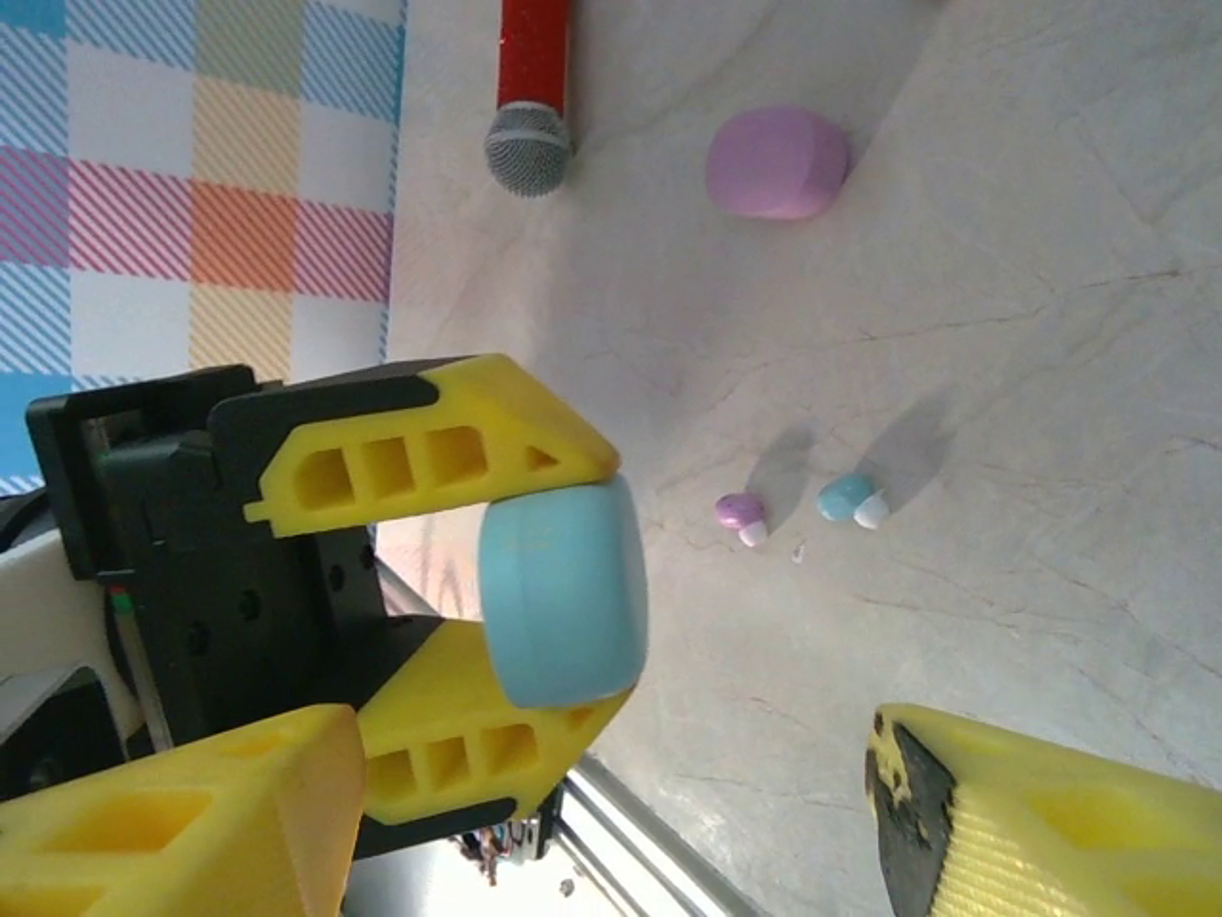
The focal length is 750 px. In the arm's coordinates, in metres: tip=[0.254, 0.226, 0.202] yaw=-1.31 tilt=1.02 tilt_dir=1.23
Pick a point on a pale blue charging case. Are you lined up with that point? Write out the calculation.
Pale blue charging case: pixel (560, 593)
Spot straight below the gripper: (1168, 602)
Gap right in the image ~ -0.033 m
Gap up in the image ~ 0.014 m
Image right, in the arm's axes = (cos(yaw), sin(yaw)) = (cos(-1.31), sin(-1.31)) = (0.258, -0.966)
Image up, in the arm's axes = (-sin(yaw), cos(yaw)) = (0.966, 0.258)
Move = gap right * image right + gap up * image up = -0.033 * (0.258, -0.966) + 0.014 * (0.966, 0.258) = (0.005, 0.035) m
New position = tip + move = (0.254, 0.226) + (0.005, 0.035) = (0.259, 0.261) m
Distance to move = sqrt(0.005**2 + 0.035**2) = 0.035 m
Lined up (within 0.02 m)? 0.035 >= 0.02, so no
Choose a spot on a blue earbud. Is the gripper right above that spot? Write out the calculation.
Blue earbud: pixel (848, 501)
Spot straight below the gripper: (1168, 602)
Gap right in the image ~ -0.095 m
Gap up in the image ~ 0.028 m
Image right, in the arm's axes = (cos(yaw), sin(yaw)) = (cos(-1.31), sin(-1.31)) = (0.258, -0.966)
Image up, in the arm's axes = (-sin(yaw), cos(yaw)) = (0.966, 0.258)
Move = gap right * image right + gap up * image up = -0.095 * (0.258, -0.966) + 0.028 * (0.966, 0.258) = (0.003, 0.099) m
New position = tip + move = (0.254, 0.226) + (0.003, 0.099) = (0.257, 0.325) m
Distance to move = sqrt(0.003**2 + 0.099**2) = 0.099 m
Lined up (within 0.02 m)? 0.099 >= 0.02, so no
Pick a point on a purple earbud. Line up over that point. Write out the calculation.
Purple earbud: pixel (737, 514)
Spot straight below the gripper: (1168, 602)
Gap right in the image ~ -0.152 m
Gap up in the image ~ 0.023 m
Image right, in the arm's axes = (cos(yaw), sin(yaw)) = (cos(-1.31), sin(-1.31)) = (0.258, -0.966)
Image up, in the arm's axes = (-sin(yaw), cos(yaw)) = (0.966, 0.258)
Move = gap right * image right + gap up * image up = -0.152 * (0.258, -0.966) + 0.023 * (0.966, 0.258) = (-0.017, 0.153) m
New position = tip + move = (0.254, 0.226) + (-0.017, 0.153) = (0.237, 0.379) m
Distance to move = sqrt((-0.017)**2 + 0.153**2) = 0.154 m
Lined up before moving (within 0.02 m)? 0.154 >= 0.02, so no
